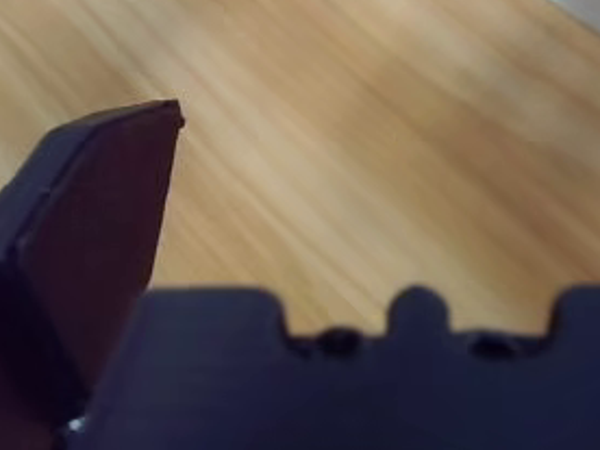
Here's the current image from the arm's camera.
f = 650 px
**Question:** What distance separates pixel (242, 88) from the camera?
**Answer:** 36.4 centimetres.

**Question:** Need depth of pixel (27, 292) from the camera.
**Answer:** 8.7 centimetres.

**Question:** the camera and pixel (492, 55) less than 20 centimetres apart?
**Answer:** No.

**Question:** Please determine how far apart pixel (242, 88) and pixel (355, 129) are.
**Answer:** 7.2 centimetres.

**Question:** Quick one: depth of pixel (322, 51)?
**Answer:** 34.6 centimetres.

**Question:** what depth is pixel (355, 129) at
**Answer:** 33.5 centimetres.

